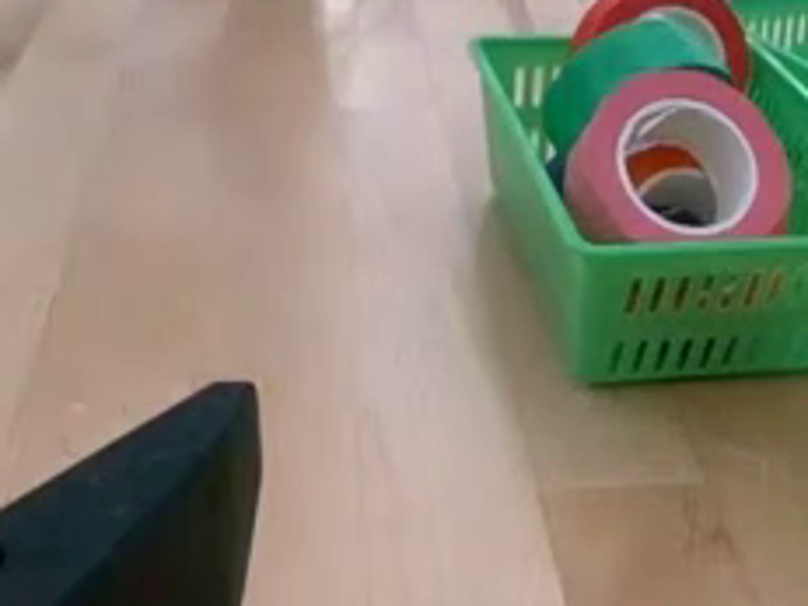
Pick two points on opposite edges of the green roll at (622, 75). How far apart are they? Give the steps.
Actual size: about 5.8 cm
Opposite edges: (543, 112), (705, 38)
Size in pixels = sqrt((705 - 543)^2 + (112 - 38)^2) = 178 px
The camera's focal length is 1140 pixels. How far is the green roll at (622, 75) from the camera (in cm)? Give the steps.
Distance = focal length * actual size / size in pixels = 1140 * 5.8 / 178 = 37.1 cm
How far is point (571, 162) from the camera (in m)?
0.345
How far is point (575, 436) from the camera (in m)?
0.324
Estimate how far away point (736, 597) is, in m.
0.277
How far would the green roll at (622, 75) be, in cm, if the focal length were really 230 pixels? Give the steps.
Distance = focal length * actual size / size in pixels = 230 * 5.8 / 178 = 7.5 cm
